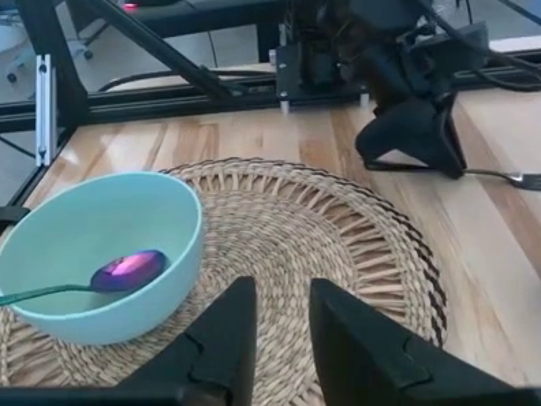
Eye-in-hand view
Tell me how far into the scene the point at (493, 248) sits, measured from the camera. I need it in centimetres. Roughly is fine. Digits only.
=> 37
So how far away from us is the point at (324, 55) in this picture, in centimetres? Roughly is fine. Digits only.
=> 60
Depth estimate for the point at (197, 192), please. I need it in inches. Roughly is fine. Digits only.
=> 18
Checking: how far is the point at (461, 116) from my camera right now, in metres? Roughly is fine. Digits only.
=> 0.55
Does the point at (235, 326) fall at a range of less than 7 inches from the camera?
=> yes
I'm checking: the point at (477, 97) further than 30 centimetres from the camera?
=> yes
